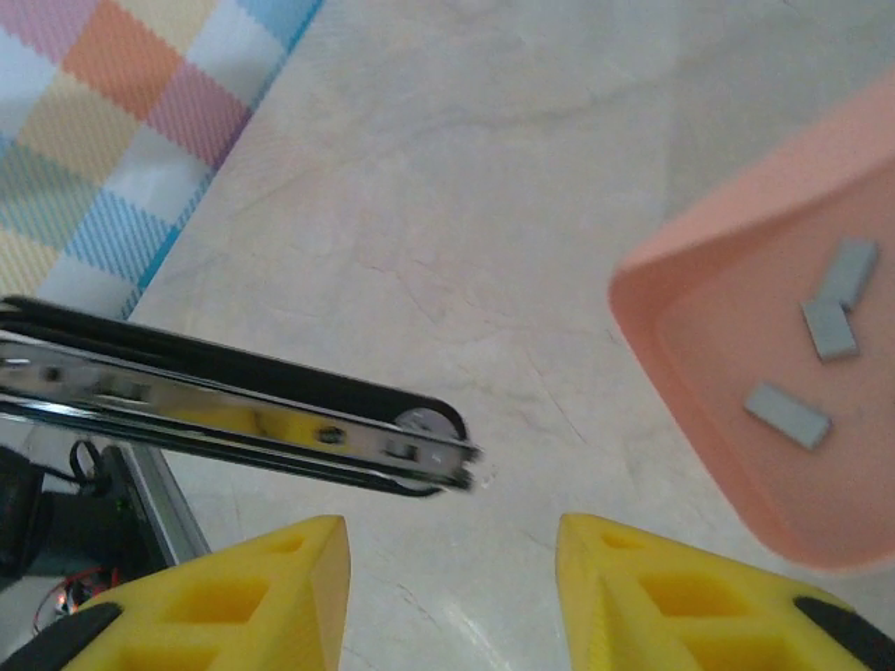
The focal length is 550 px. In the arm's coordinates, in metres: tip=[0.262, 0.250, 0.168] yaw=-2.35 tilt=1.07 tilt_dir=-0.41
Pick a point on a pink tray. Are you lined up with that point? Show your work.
Pink tray: pixel (706, 297)
Going straight down, the gripper lands at: (679, 591)
Gap right in the picture ≈ 0.036 m
Gap up in the picture ≈ 0.116 m
Picture right, in the arm's axes = (cos(yaw), sin(yaw)) = (cos(-2.35), sin(-2.35)) = (-0.703, -0.711)
Picture up, in the arm's axes = (-sin(yaw), cos(yaw)) = (0.711, -0.703)
Move = gap right · picture right + gap up · picture up = 0.036 · (-0.703, -0.711) + 0.116 · (0.711, -0.703) = (0.057, -0.107) m
Target = tip + move = (0.262, 0.250) + (0.057, -0.107) = (0.319, 0.143) m
Distance to move = √(0.057² + (-0.107)²) = 0.121 m
Lined up (within 0.02 m)? 0.121 ≥ 0.02, so no
